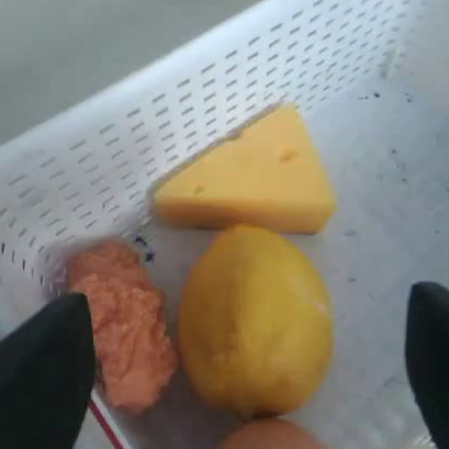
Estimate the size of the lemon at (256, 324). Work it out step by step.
True size ≈ 6.1 cm
Opposite edges: (256, 227), (256, 415)
Apparent size = 415 − 227 = 188 px
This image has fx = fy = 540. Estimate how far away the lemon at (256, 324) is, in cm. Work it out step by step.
Depth = focal length × true size / apparent size = 540 × 6.1 / 188 = 17.5 cm
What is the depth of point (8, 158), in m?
0.149
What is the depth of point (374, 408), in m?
0.092
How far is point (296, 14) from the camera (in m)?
0.190
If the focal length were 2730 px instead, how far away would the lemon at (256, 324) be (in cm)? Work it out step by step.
Depth = focal length × true size / apparent size = 2730 × 6.1 / 188 = 88.6 cm
